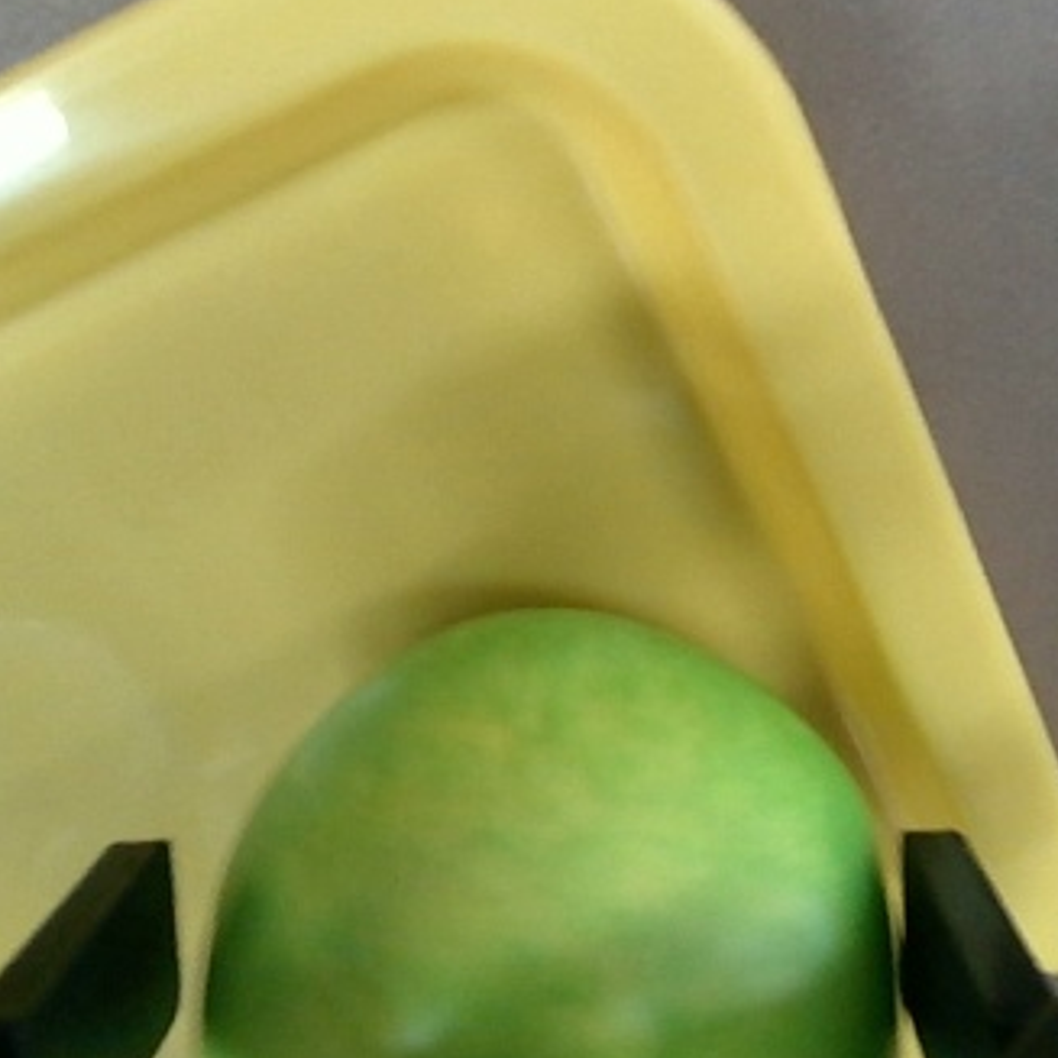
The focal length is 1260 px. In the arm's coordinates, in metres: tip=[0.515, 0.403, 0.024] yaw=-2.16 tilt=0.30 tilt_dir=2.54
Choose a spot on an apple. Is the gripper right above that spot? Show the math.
Apple: pixel (554, 891)
Where the gripper would land: (549, 737)
Offset right in the picture ≈ 0.004 m
Offset up in the picture ≈ 0.028 m (as if seen from straight overhead; perspective puts the point's pixel below the landing spot)
Picture right, in the arm's axes = (cos(yaw), sin(yaw)) = (cos(-2.16), sin(-2.16)) = (-0.556, -0.831)
Picture up, in the arm's axes = (-sin(yaw), cos(yaw)) = (0.831, -0.556)
Move = offset right × picture right + offset up × picture up = 0.004 × (-0.556, -0.831) + 0.028 × (0.831, -0.556) = (0.021, -0.019) m
Target = tip + move = (0.515, 0.403) + (0.021, -0.019) = (0.536, 0.384) m
Length of the move = √(0.021² + (-0.019)²) = 0.028 m
Lined up (within 0.02 m)? 0.028 ≥ 0.02, so no
